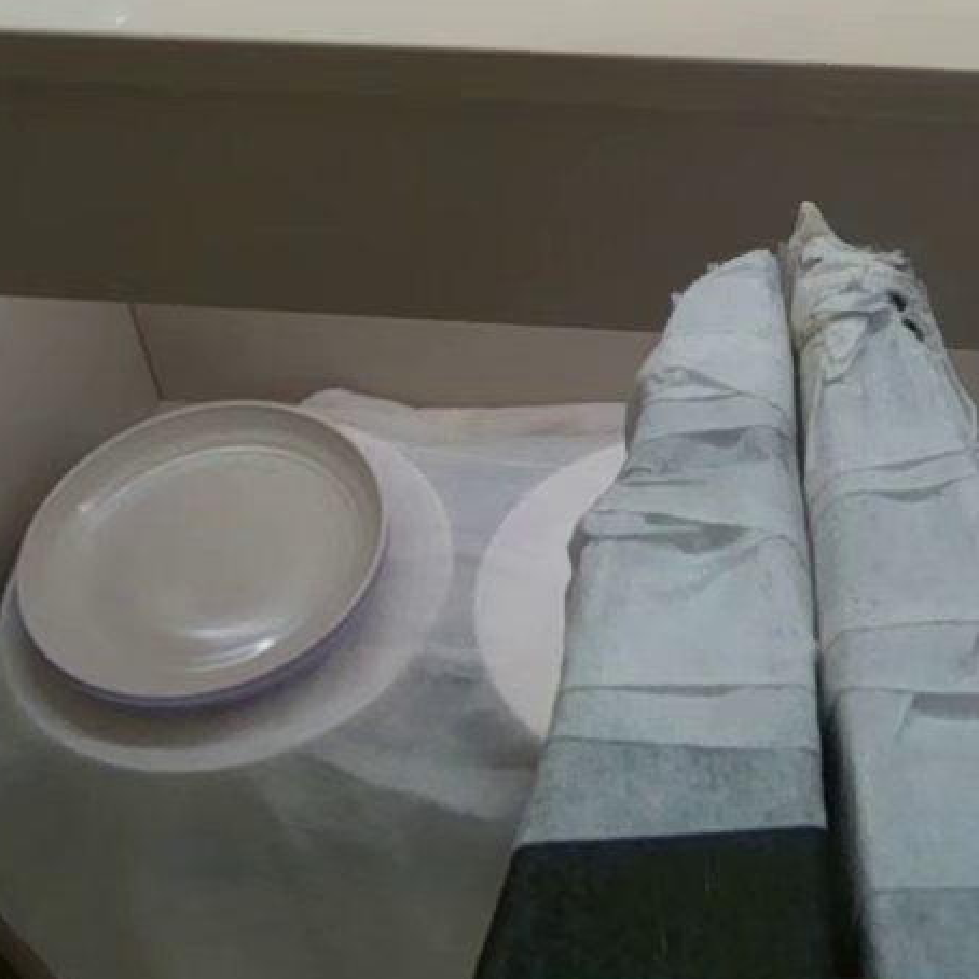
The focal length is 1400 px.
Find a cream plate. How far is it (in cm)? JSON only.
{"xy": [203, 535], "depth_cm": 75.9}
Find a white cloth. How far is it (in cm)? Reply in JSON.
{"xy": [242, 855], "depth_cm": 67.4}
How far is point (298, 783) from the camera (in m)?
0.67
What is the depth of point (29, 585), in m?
0.72
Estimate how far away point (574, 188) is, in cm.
38.2
